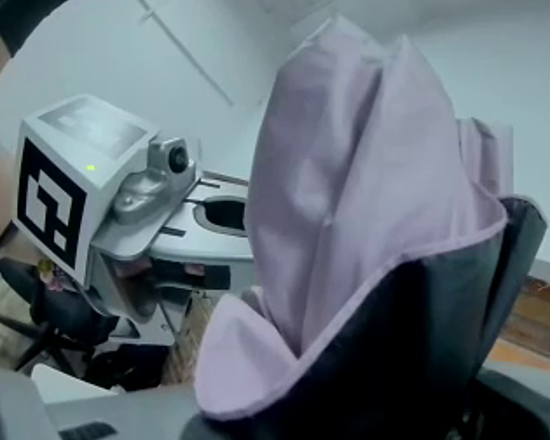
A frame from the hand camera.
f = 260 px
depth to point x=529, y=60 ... 53.6 cm
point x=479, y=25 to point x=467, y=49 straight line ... 32.2 cm
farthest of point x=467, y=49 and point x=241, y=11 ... Point x=241, y=11
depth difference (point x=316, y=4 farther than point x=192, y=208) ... 192.1 cm
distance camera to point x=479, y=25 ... 89.8 cm
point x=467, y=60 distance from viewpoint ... 78.5 cm
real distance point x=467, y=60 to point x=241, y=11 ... 254.1 cm
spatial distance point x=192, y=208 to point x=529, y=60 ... 111.5 cm
